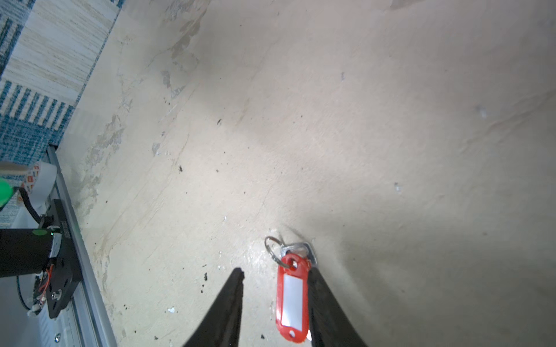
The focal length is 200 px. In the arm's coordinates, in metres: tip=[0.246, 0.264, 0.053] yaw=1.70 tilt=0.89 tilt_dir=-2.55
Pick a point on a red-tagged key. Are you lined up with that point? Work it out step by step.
Red-tagged key: at (292, 300)
Going straight down, the gripper lands at: (292, 274)
Gap right in the picture ≈ 0.000 m
Gap up in the picture ≈ -0.012 m
Picture right, in the arm's axes = (cos(yaw), sin(yaw)) = (cos(1.70), sin(1.70)) = (-0.129, 0.992)
Picture up, in the arm's axes = (-sin(yaw), cos(yaw)) = (-0.992, -0.129)
Move = gap right × picture right + gap up × picture up = 0.000 × (-0.129, 0.992) + (-0.012) × (-0.992, -0.129) = (0.012, 0.002) m
New position = tip + move = (0.246, 0.264) + (0.012, 0.002) = (0.258, 0.266) m
Distance to move = √(0.012² + 0.002²) = 0.012 m
Lined up (within 0.02 m)? 0.012 < 0.02, so yes
